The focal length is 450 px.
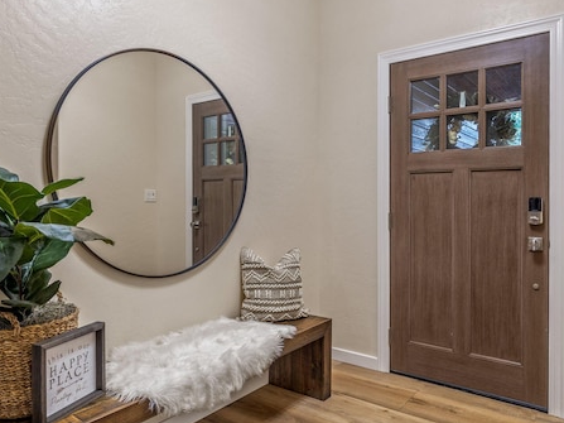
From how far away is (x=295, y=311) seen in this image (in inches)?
102

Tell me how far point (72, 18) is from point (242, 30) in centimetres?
105

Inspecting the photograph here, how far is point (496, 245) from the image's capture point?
251cm

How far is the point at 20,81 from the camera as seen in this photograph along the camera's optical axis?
1.69 meters

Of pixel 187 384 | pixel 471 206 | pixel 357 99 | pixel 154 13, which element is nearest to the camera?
pixel 187 384

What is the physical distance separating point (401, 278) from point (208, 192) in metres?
1.37

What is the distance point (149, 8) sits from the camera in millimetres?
2116

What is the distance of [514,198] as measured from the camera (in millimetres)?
2441

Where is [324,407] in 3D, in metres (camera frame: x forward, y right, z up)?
(2.51, 0.24, -1.07)

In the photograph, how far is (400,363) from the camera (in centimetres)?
293

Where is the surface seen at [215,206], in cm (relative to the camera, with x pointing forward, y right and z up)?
(245, -36, 3)

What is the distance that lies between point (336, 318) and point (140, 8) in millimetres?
2300

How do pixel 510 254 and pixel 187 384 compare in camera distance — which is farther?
pixel 510 254

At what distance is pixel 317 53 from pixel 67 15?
6.04 ft

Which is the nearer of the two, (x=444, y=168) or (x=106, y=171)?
(x=106, y=171)

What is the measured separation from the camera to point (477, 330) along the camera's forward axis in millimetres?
2603

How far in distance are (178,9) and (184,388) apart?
1.77 meters

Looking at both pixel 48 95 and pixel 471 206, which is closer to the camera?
pixel 48 95

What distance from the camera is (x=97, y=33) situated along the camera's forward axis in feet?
6.30

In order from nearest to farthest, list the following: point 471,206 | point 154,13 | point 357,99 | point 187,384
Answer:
point 187,384 → point 154,13 → point 471,206 → point 357,99

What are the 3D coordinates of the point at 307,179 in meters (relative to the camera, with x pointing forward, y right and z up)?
(3.14, 0.18, 0.22)

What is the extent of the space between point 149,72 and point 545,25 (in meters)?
2.08

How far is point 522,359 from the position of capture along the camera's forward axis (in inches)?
96.7
